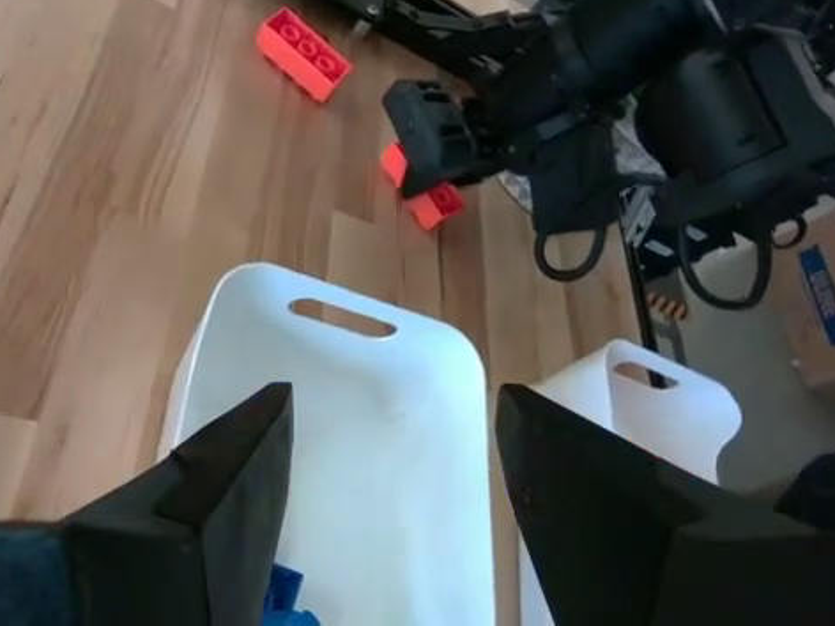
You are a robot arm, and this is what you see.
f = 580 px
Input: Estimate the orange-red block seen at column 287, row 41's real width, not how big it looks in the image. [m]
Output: Around 0.037 m.
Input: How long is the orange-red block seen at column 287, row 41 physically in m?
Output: Around 0.064 m.
